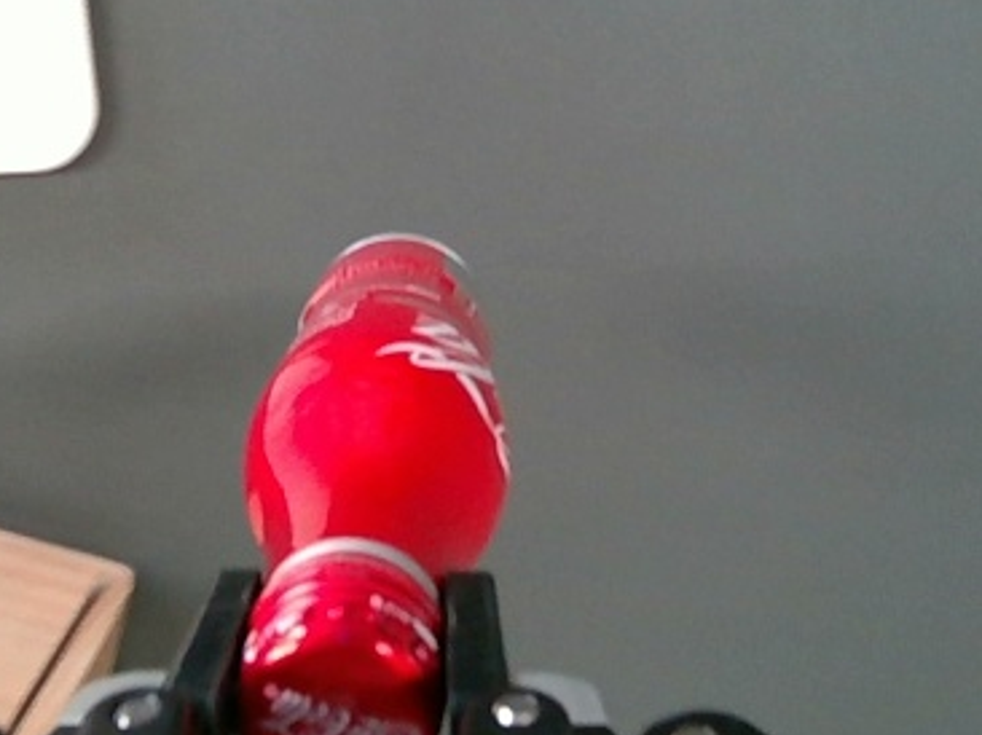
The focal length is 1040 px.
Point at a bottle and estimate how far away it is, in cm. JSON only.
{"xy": [376, 468], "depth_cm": 16.4}
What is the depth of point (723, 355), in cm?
54.7
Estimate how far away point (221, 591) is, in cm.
14.2
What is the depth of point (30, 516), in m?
0.562
